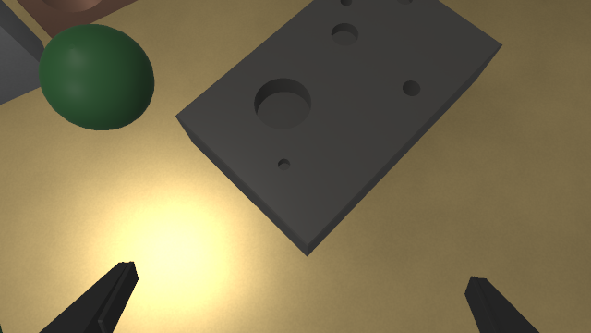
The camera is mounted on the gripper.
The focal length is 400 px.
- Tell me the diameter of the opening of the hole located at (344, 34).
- 1 cm
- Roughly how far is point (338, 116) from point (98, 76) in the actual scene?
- 8 cm
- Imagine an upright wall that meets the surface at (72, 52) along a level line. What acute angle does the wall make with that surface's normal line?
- 8°
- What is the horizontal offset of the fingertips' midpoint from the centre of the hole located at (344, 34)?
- 9 cm
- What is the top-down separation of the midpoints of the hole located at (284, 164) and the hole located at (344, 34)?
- 6 cm
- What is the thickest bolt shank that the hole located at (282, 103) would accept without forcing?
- 2 cm
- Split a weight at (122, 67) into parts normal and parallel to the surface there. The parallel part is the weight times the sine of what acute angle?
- 50°
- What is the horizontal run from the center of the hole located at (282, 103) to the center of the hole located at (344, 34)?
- 4 cm
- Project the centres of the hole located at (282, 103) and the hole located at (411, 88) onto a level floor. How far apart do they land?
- 5 cm
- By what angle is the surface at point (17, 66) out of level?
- 90°
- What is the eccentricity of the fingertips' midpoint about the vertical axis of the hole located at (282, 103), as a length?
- 6 cm
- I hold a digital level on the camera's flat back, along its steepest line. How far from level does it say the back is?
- 20°
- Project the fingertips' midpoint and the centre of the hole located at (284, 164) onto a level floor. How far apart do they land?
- 4 cm
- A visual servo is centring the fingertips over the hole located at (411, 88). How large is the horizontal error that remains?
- 8 cm
